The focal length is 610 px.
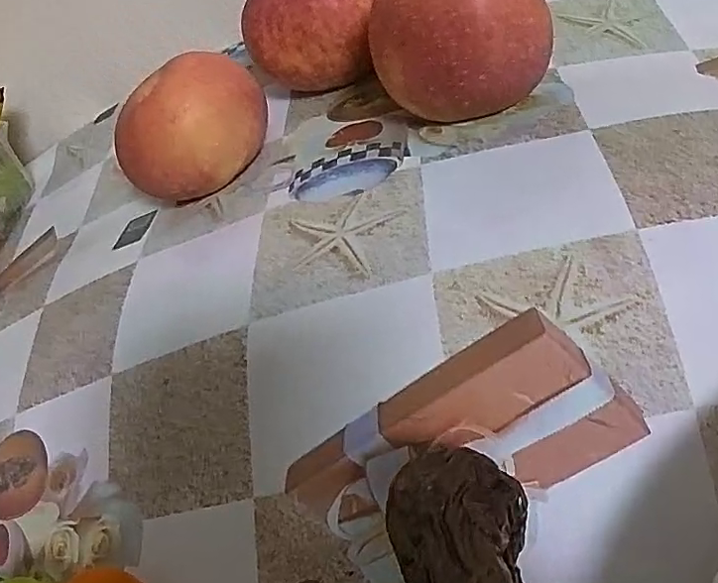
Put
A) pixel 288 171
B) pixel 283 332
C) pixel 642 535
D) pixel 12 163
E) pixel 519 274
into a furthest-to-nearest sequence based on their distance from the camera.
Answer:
pixel 12 163, pixel 288 171, pixel 283 332, pixel 519 274, pixel 642 535

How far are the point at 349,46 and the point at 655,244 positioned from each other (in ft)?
0.570

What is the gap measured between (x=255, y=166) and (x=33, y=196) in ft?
0.695

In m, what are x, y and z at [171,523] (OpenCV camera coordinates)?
(-0.064, 0.072, 0.184)

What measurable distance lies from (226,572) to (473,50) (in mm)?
196

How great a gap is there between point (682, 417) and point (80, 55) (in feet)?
1.381

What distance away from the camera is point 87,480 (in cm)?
20.9

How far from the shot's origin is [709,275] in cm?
15.8

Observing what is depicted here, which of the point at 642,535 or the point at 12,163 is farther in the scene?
the point at 12,163

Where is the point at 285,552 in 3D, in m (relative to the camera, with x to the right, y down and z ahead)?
(-0.023, 0.073, 0.163)

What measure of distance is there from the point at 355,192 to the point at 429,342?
0.267 feet

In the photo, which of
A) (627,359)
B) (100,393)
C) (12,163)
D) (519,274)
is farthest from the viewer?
(12,163)

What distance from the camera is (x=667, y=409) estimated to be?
0.469 feet

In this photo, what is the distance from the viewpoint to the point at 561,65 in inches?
10.12

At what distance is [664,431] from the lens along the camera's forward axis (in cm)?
14.0

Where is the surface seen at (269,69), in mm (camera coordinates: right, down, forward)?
(-47, -113, 291)

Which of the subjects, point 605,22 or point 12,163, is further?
point 12,163

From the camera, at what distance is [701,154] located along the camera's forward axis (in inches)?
7.34

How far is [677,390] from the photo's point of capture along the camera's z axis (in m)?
0.145

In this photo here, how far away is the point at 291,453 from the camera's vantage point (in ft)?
0.586

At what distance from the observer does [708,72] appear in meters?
0.225

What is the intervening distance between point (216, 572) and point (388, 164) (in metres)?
0.162

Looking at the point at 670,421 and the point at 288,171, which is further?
the point at 288,171
